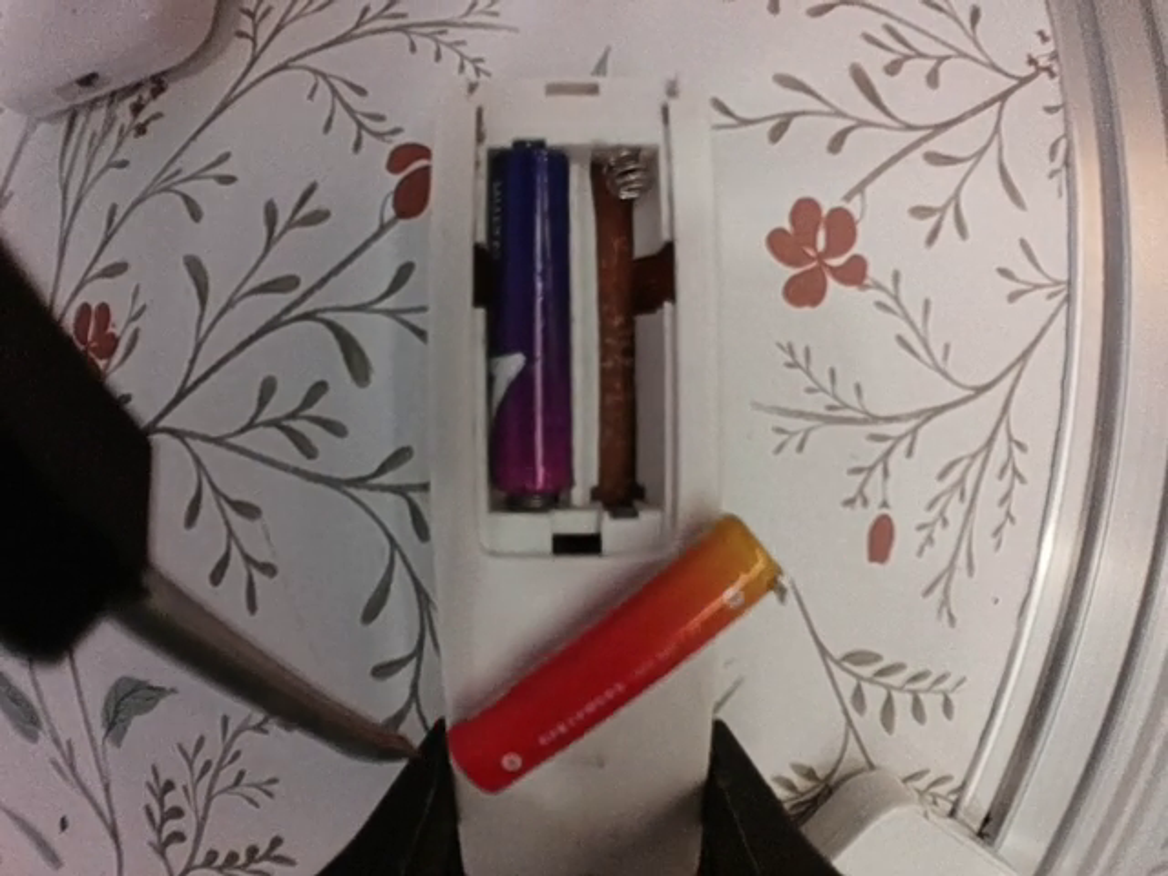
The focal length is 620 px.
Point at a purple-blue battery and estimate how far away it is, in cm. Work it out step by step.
Position in the image: (530, 309)
Edges: (527, 141), (532, 508)
Span in the image = sqrt((532 - 527)^2 + (508 - 141)^2) = 367 px
Actual span ≈ 4.6 cm
Depth = focal length * actual span / span in the image = 620 * 4.6 / 367 = 7.8 cm
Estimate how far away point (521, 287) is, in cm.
7.3
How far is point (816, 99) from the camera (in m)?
0.09
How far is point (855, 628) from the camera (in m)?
0.10
